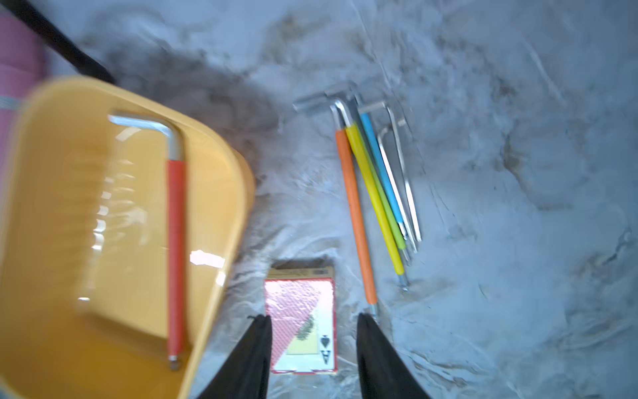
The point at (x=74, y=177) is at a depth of 0.188 m.
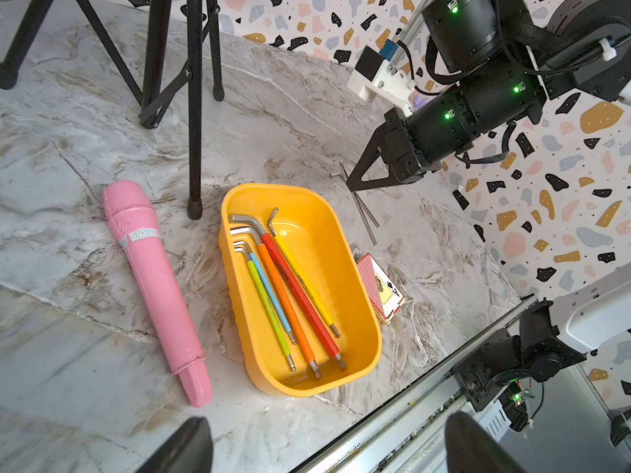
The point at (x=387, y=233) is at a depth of 0.591 m.
